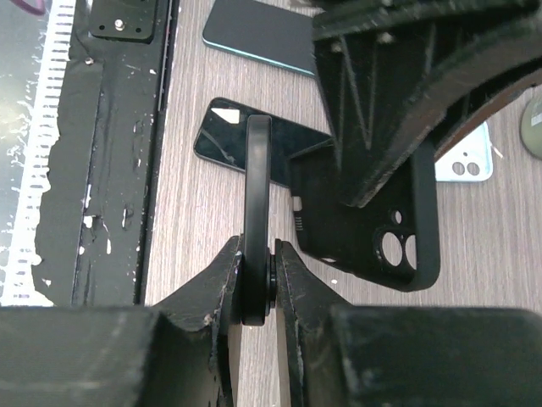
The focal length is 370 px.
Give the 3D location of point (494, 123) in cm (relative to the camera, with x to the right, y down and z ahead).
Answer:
(25.8, -9.2, 42.2)

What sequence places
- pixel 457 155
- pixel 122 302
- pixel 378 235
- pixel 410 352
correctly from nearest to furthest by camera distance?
pixel 410 352, pixel 378 235, pixel 122 302, pixel 457 155

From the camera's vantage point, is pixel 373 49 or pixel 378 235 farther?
pixel 378 235

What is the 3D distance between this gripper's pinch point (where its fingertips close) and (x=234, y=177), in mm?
248

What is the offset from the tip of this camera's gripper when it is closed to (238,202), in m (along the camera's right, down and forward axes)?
(-0.030, -0.019, 0.237)

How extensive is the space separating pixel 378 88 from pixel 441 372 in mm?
128

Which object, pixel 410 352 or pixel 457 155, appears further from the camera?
pixel 457 155

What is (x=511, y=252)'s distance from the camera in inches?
15.64

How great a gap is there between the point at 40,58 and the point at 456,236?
0.49m

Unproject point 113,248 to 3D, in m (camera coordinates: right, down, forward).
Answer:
(-0.161, 0.045, 0.369)

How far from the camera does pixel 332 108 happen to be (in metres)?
0.17

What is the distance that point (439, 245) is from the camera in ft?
0.48

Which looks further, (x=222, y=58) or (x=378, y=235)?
(x=222, y=58)

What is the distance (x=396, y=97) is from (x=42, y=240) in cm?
36.7

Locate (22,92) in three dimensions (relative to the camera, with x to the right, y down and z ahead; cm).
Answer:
(-26.8, -11.9, 38.8)

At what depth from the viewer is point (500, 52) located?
9.1 cm

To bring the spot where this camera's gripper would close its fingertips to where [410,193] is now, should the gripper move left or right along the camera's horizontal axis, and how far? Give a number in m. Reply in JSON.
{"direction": "right", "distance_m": 0.061}

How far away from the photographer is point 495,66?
0.10 metres

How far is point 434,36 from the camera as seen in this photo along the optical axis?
0.358 feet

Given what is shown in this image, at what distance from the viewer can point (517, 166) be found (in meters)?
0.41

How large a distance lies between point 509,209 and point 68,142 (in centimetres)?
48.4

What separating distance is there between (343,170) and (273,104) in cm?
25.2

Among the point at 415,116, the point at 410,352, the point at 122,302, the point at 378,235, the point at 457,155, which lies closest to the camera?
the point at 410,352

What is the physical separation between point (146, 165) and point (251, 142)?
0.986 ft

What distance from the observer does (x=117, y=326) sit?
1.30 inches

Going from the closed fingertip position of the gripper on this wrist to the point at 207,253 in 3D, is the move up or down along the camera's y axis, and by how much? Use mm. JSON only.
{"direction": "down", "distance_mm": 34}

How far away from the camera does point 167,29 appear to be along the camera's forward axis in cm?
41.6
